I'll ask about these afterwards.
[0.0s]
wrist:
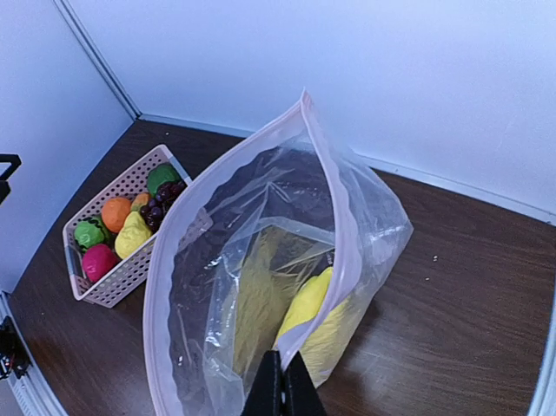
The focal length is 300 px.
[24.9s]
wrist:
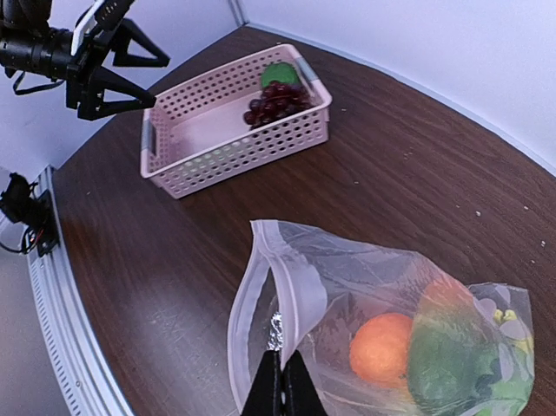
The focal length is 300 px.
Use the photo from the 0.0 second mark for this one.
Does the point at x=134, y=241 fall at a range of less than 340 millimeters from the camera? no
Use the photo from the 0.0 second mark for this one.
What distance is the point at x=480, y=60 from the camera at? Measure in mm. 282 millimeters
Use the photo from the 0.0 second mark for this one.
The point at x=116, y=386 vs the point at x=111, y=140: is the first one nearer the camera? yes
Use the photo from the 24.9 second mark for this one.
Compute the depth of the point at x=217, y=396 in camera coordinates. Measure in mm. 304 millimeters
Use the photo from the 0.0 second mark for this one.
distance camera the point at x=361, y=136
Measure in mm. 504 millimeters
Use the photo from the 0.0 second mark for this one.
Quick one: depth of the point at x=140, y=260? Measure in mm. 450 millimeters
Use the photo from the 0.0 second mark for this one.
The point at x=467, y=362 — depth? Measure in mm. 303 millimeters
